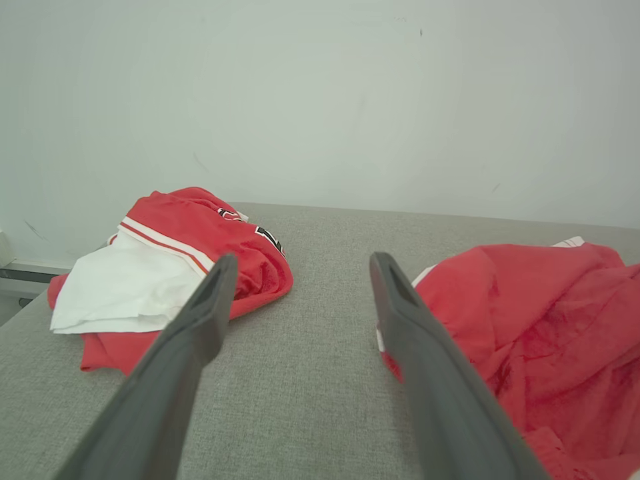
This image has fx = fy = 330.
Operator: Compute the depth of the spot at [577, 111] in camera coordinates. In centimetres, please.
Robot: About 57.2 centimetres from the camera.
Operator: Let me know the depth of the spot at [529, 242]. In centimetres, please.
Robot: Close to 40.8 centimetres.
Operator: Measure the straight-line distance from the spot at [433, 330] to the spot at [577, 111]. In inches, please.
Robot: approx 27.1 inches
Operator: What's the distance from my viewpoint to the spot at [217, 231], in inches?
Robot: Close to 12.6 inches.
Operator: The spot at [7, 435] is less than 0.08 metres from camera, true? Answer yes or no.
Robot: no
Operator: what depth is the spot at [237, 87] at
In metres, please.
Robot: Approximately 0.586 metres.
